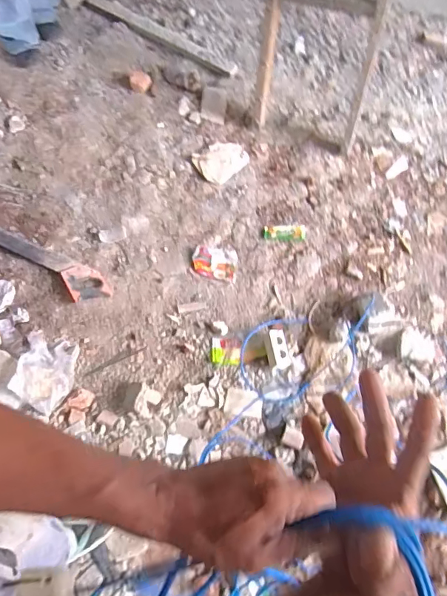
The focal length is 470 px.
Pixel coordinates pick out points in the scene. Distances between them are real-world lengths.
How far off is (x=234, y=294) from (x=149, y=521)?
4.076ft

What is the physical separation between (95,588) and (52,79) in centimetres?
177.7

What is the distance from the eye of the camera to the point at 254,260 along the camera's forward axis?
1.59 meters

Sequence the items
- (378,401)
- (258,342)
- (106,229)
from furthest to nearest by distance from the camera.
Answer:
(106,229) > (258,342) > (378,401)

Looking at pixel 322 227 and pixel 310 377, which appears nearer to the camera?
pixel 310 377

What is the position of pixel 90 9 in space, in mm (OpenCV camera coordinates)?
(-579, -1262, 2052)

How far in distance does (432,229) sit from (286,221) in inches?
20.23

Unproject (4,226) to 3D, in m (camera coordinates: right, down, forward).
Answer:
(-0.726, -0.239, 1.575)

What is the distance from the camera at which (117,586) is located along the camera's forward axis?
3.696 ft

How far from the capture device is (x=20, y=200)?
1.64 metres

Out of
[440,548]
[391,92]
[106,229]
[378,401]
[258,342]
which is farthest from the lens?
[391,92]

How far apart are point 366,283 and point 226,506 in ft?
4.39

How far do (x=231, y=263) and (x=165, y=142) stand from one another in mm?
567

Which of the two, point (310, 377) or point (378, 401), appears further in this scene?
point (310, 377)

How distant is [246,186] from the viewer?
171.2 centimetres

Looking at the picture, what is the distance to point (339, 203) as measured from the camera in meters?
1.69

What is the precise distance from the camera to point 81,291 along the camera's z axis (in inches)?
58.88

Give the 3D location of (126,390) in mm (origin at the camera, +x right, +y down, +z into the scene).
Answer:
(-281, 268, 1367)

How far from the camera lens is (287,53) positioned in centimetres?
201.0

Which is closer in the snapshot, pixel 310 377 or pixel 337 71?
pixel 310 377

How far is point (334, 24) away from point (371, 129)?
25.06 inches

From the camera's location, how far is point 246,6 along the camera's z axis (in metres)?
2.09

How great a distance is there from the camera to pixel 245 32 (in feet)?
6.75
